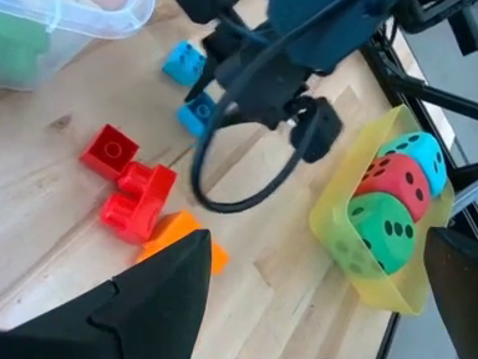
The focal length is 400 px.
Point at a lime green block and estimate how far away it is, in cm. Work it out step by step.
Pixel: (380, 218)
Edge pixels: (365, 195), (407, 259)
Apparent size = sqrt((407 - 365)**2 + (259 - 195)**2) = 77 px
Physical size ~ 9.2 cm
Depth = focal length * physical size / apparent size = 400 * 9.2 / 77 = 47.8 cm
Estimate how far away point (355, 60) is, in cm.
66.4
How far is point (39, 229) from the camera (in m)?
0.29
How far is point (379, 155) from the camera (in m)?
0.58
